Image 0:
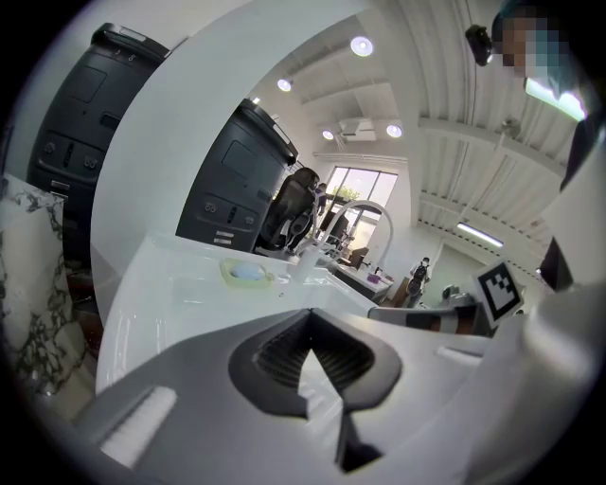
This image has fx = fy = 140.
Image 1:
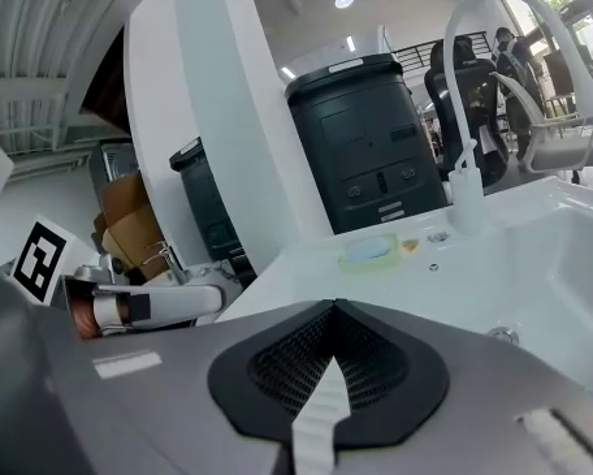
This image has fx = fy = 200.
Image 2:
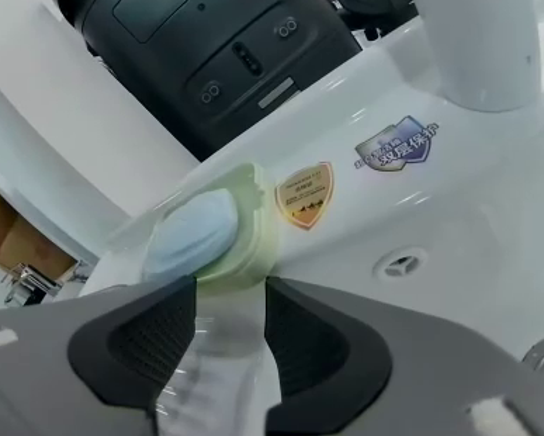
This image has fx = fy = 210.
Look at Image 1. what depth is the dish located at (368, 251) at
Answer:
0.356 m
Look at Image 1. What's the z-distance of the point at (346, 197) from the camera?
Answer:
0.716 m
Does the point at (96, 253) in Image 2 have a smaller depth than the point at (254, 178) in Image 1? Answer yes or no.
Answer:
yes
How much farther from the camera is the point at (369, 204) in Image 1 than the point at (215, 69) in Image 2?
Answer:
0.329 m
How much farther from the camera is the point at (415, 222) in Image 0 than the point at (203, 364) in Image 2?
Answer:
3.461 m
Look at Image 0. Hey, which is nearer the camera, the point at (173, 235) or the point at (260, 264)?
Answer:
the point at (173, 235)
